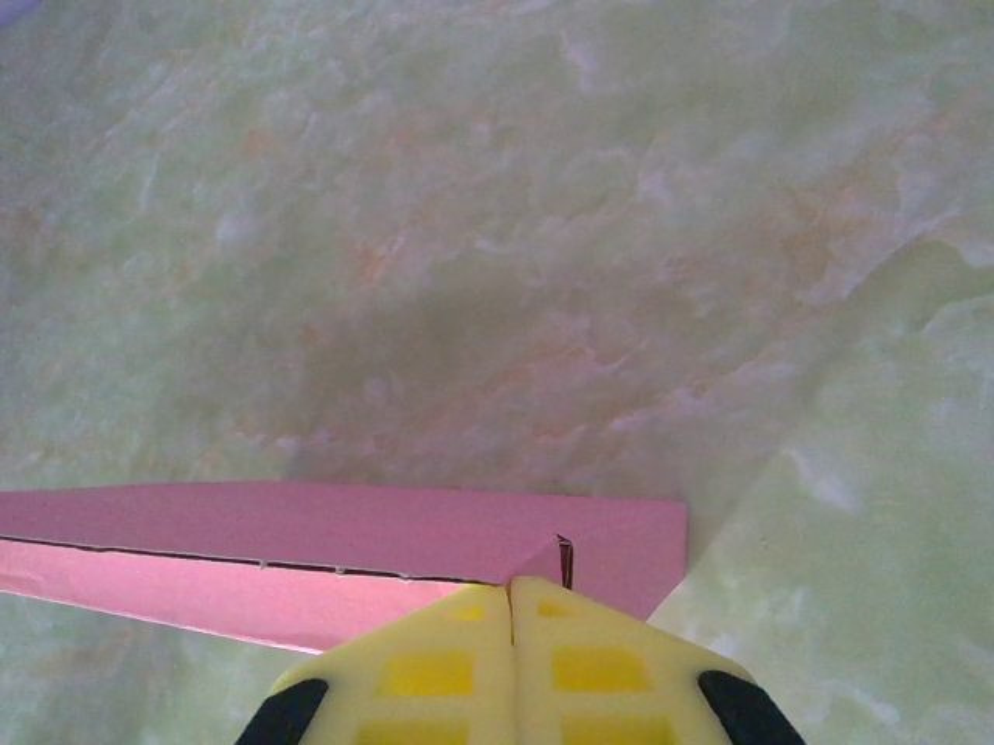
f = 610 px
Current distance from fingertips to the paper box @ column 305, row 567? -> 0.052 m.
